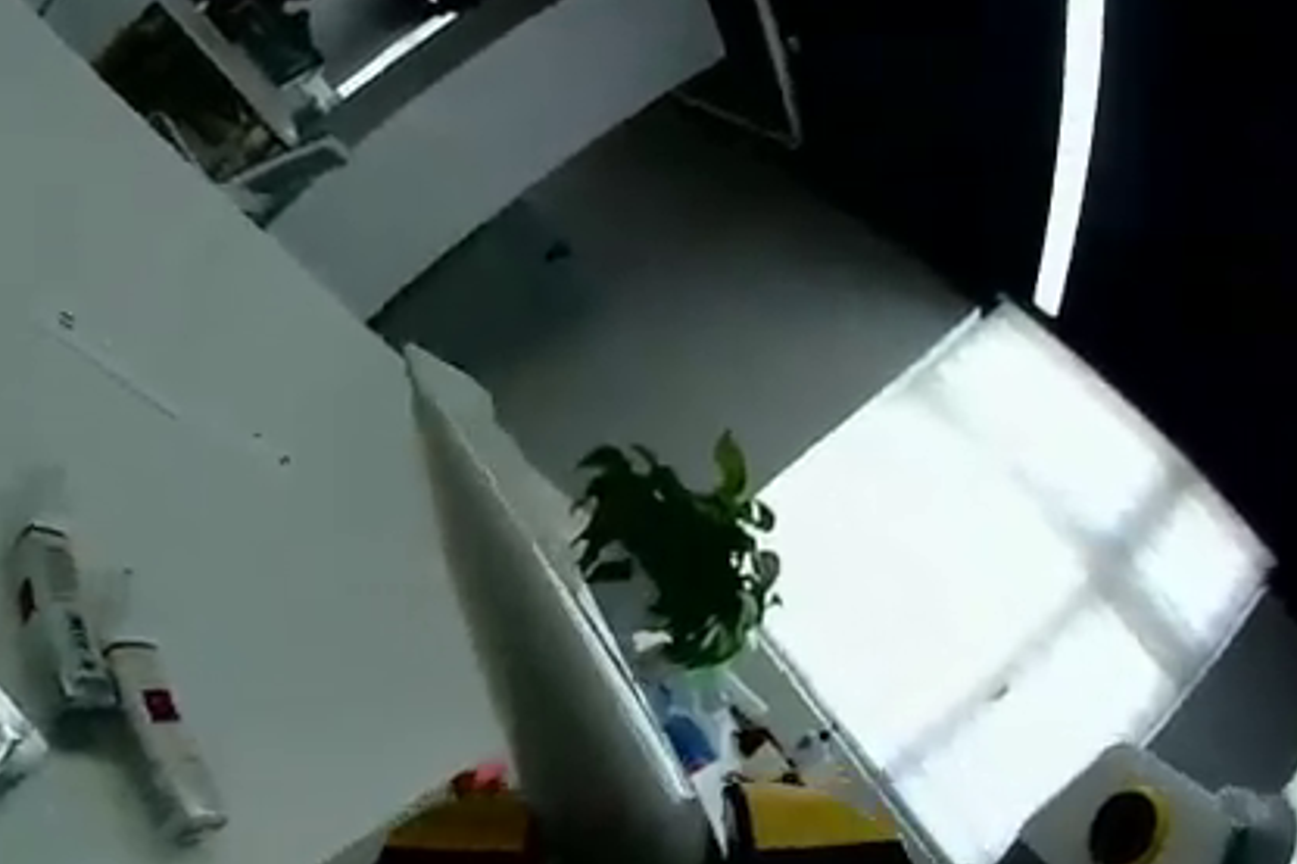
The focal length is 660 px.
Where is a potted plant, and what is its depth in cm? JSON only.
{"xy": [665, 538], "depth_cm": 96.7}
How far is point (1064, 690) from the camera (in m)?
2.010
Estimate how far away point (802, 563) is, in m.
2.558
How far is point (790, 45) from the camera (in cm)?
261.5
